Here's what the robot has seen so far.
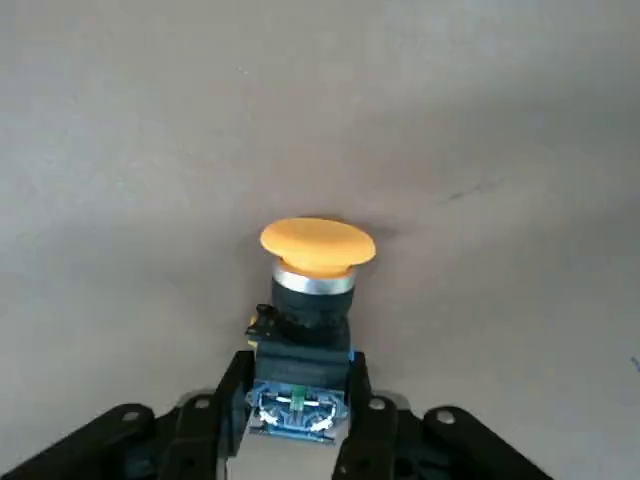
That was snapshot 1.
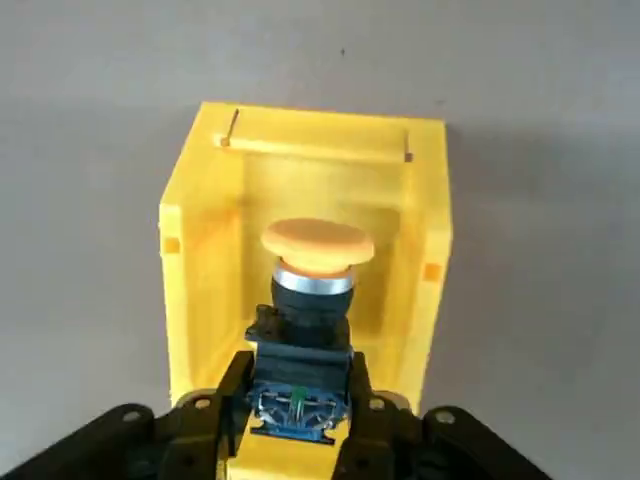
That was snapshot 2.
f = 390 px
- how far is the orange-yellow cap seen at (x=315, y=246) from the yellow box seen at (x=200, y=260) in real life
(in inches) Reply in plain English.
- Roughly 2.9 inches.
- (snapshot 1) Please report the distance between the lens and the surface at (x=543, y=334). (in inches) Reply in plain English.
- The surface at (x=543, y=334) sits about 6.2 inches away.
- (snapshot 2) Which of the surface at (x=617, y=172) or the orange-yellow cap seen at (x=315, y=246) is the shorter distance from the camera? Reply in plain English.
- Should be the orange-yellow cap seen at (x=315, y=246).
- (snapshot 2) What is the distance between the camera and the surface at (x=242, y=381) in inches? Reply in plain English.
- Around 4.9 inches.
